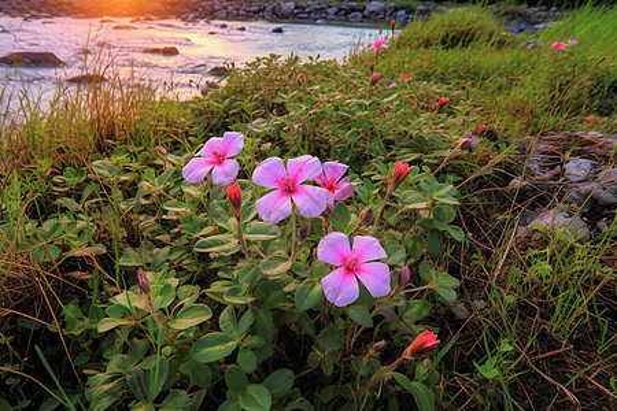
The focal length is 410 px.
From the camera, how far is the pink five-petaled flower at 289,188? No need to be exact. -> I'd estimate 0.24 meters.
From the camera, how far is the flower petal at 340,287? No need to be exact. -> I'd estimate 0.22 meters.
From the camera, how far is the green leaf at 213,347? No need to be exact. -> I'd estimate 0.23 meters.
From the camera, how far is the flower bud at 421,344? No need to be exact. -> I'd estimate 0.22 meters.
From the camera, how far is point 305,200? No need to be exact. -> I'd estimate 0.23 meters.
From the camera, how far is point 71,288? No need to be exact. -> I'd estimate 0.33 meters.
